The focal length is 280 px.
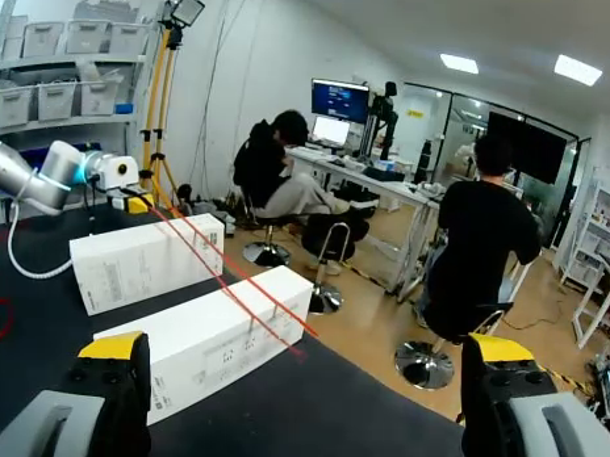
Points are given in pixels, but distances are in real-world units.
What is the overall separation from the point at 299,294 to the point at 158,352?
19.2 cm

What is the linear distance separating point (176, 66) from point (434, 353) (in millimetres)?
2928

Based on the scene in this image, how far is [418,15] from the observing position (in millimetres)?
2308

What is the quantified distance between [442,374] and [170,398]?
1.468 m

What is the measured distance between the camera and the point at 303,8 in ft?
8.780

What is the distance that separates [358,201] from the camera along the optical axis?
10.613 feet

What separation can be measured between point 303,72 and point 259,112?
867 millimetres

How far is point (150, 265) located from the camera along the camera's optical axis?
39.8 cm

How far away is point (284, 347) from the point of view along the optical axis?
0.383 meters

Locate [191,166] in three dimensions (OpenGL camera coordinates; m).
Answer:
(-1.121, 0.608, -2.522)

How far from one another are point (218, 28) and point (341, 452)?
9.862 feet

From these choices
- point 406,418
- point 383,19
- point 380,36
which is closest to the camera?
point 406,418

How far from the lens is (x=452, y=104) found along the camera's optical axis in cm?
465.1

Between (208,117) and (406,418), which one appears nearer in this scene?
(406,418)

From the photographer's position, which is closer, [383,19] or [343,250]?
[343,250]

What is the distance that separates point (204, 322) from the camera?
26.8cm

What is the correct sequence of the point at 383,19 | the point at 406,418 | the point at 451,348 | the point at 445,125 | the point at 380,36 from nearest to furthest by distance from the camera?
the point at 406,418, the point at 451,348, the point at 383,19, the point at 380,36, the point at 445,125

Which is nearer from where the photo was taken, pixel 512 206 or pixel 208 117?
pixel 512 206

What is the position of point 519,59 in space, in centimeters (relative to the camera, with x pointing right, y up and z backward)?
(272.6, 210.2, -220.1)

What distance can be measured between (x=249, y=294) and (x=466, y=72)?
5.229 metres

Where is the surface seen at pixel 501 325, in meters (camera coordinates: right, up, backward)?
(1.583, -0.799, -1.730)

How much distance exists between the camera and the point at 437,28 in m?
2.479

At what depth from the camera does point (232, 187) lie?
9.935 feet
